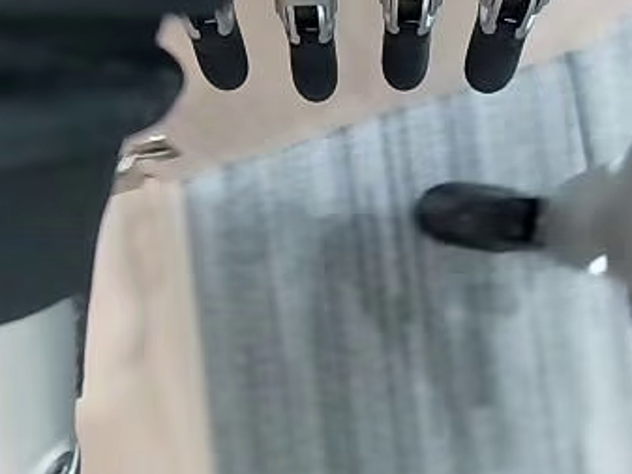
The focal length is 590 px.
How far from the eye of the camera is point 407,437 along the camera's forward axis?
59.4 centimetres

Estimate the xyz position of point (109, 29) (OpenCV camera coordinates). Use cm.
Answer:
(-2.0, -2.0, 5.5)

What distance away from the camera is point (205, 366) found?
575 millimetres

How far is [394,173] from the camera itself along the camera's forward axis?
0.59 meters

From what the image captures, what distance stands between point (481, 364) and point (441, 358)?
0.131 feet

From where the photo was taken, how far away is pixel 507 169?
1.960 ft

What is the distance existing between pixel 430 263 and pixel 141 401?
30.1 cm

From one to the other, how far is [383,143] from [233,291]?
0.21 meters

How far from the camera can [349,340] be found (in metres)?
0.59

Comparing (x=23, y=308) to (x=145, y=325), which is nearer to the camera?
(x=23, y=308)

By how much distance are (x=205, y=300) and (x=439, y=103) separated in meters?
0.31

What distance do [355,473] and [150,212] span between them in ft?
1.05

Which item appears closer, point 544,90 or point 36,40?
point 36,40

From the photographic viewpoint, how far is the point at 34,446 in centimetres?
6.2

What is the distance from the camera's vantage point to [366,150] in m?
0.59

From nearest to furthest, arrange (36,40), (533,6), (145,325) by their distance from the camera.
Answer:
(36,40) → (533,6) → (145,325)

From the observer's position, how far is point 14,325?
2.34 inches

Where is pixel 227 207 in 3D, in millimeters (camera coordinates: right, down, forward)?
(-87, -30, 576)

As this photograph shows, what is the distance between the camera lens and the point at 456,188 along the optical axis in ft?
1.94

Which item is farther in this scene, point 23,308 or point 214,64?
point 214,64

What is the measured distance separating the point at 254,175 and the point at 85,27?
0.53 m

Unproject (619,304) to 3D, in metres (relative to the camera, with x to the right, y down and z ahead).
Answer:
(0.302, 0.066, 0.604)

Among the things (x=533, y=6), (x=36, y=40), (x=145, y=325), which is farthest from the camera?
(x=145, y=325)
